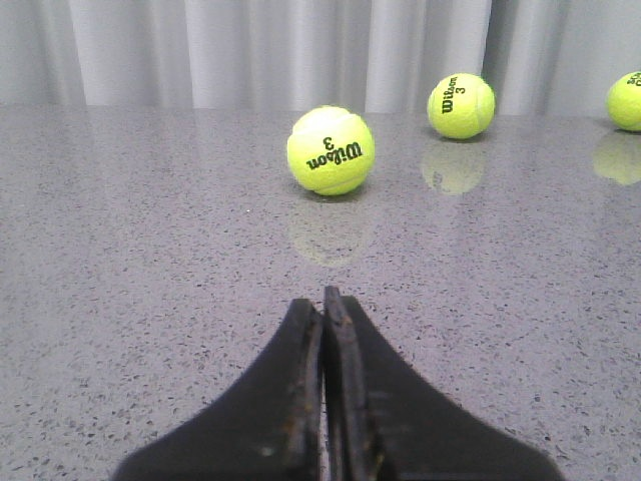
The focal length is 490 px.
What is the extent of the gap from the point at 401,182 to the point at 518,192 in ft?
0.301

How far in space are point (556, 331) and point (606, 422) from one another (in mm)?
54

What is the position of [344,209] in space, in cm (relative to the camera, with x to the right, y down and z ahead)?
(1.7, -0.8, 35.8)

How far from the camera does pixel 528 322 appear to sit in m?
0.243

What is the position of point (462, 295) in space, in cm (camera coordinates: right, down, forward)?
(7.5, 3.9, 26.2)

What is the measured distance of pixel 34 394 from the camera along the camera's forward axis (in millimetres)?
197

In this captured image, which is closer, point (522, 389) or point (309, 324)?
point (309, 324)

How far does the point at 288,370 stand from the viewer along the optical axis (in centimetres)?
8.1

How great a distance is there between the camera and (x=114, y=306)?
0.819 ft

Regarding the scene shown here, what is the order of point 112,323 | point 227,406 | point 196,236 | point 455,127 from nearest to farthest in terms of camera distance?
point 227,406
point 112,323
point 196,236
point 455,127

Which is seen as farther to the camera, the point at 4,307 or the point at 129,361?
the point at 4,307

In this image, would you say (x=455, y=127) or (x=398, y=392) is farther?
(x=455, y=127)

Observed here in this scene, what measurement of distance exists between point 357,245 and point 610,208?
0.198 m

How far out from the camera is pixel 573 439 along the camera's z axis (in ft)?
0.592

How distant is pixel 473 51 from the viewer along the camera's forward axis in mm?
601

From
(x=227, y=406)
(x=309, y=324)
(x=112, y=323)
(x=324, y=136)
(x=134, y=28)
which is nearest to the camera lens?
(x=227, y=406)

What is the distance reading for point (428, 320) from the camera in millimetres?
242

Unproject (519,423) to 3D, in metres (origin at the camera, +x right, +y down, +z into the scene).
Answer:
(0.074, 0.076, 0.187)

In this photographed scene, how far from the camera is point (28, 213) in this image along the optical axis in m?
0.347

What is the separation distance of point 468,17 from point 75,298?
1.725 feet

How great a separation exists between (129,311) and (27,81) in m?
0.540

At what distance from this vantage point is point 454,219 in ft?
1.135

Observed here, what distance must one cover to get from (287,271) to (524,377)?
5.18 inches
